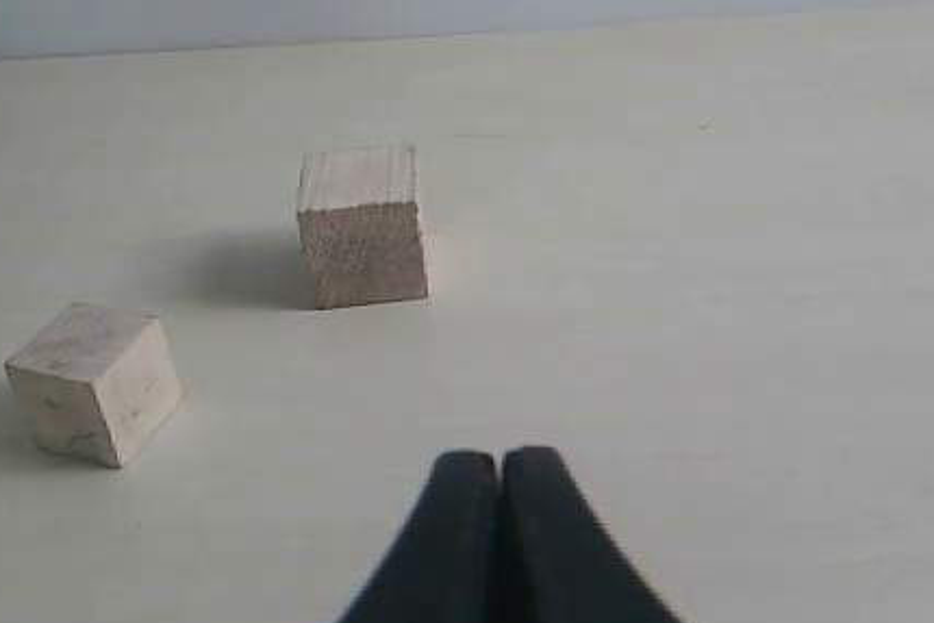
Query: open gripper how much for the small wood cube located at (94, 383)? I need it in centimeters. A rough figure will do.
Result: about 6 cm
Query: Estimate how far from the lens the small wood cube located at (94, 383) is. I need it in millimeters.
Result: about 363 mm
